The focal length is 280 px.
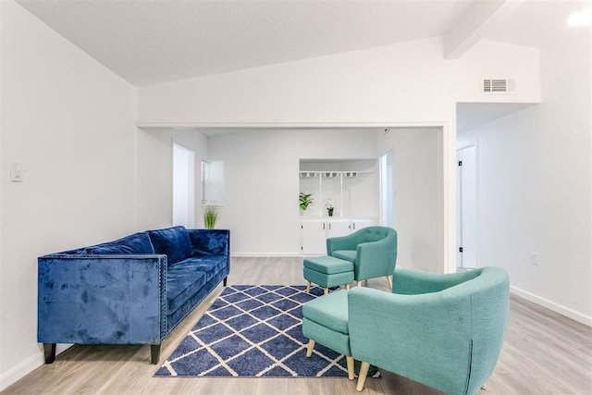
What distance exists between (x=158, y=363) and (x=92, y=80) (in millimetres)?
2436

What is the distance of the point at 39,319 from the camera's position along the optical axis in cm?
195

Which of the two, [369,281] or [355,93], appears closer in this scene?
[355,93]

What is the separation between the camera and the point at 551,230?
9.76ft

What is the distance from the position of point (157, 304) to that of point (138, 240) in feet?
3.25

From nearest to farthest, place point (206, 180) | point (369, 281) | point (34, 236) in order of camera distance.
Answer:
point (34, 236) → point (369, 281) → point (206, 180)

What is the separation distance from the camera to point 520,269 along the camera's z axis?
3.39m

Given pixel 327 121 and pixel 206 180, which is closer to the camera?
pixel 327 121

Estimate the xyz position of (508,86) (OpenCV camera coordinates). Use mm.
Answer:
(2292, -1198, 3076)

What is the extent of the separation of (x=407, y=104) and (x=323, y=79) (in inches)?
37.8

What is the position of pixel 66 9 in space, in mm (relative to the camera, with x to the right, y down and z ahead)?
(-1558, -1273, 1932)

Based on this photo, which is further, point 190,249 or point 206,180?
point 206,180

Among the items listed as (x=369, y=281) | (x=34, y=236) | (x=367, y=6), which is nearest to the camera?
(x=34, y=236)

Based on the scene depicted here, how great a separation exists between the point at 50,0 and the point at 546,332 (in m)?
4.52

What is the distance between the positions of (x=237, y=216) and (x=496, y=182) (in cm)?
444

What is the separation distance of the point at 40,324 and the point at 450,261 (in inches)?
141

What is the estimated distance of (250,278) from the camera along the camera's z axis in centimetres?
417

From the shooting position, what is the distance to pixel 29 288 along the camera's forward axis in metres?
1.93

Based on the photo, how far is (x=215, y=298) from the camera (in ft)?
10.9

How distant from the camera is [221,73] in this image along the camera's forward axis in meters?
3.16

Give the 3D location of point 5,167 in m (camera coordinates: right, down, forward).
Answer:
(-1.82, -0.19, 1.78)

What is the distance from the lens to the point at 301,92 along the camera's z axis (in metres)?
3.15

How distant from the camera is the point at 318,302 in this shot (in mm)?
2043
